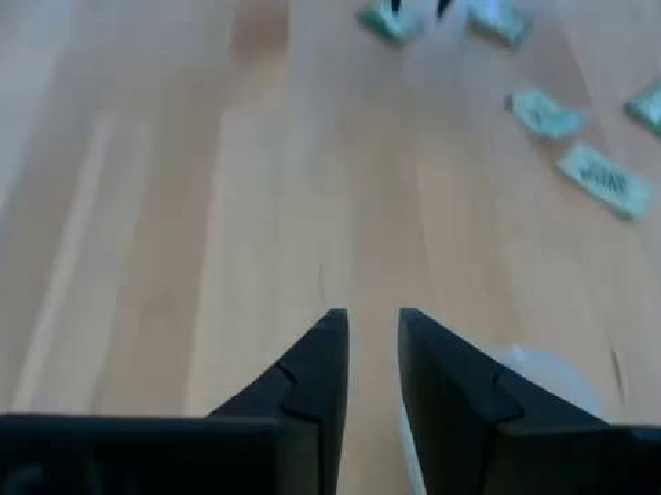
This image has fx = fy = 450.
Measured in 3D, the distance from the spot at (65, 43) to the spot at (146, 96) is 104 mm.
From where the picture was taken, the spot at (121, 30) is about 378 mm away.
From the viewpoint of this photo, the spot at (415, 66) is 361 mm away.
